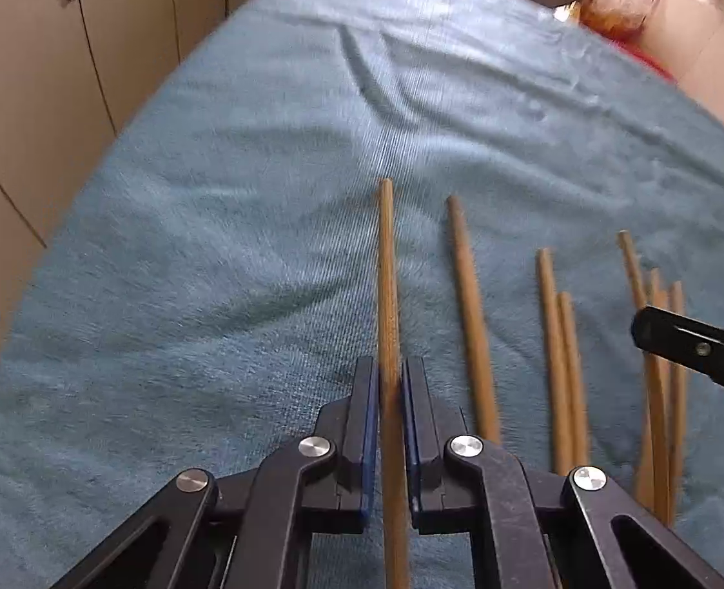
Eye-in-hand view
### Depth to pixel (592, 238), please.
19.7 cm

### Depth to pixel (490, 395), please.
14.5 cm

### Depth to pixel (570, 460), please.
13.9 cm

### Depth to pixel (273, 0), please.
24.5 cm

